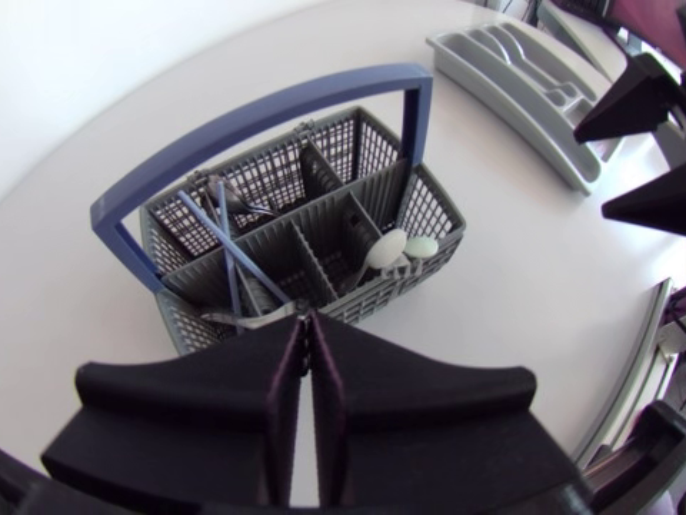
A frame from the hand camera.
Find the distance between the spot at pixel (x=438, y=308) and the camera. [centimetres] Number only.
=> 32.2
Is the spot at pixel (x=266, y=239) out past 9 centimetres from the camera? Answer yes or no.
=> yes
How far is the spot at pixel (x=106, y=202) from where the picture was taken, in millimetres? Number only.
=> 124
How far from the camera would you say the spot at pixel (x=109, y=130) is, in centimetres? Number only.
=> 42.8
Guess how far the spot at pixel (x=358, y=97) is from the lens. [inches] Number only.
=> 6.0
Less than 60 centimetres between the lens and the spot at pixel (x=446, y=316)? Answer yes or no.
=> yes
